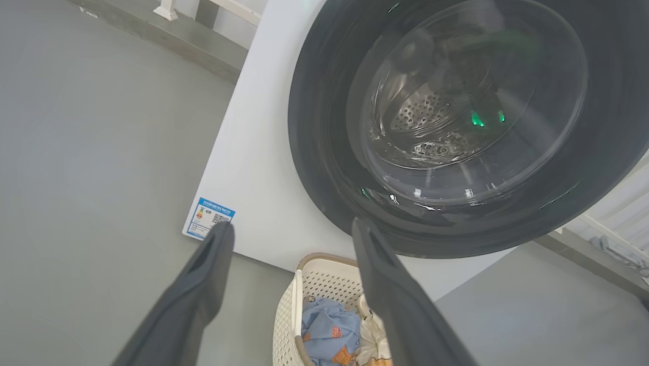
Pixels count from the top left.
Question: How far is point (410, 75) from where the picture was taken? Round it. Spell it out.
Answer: forty-three centimetres

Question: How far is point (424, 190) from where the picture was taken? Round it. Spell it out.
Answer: fifty-three centimetres

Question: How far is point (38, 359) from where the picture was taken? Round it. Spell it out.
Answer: thirty-five centimetres

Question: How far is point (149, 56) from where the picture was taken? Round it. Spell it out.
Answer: ninety-six centimetres

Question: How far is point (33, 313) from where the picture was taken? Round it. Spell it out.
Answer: thirty-eight centimetres

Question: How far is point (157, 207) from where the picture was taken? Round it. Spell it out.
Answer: sixty centimetres

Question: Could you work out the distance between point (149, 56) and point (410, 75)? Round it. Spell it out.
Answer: ninety-three centimetres

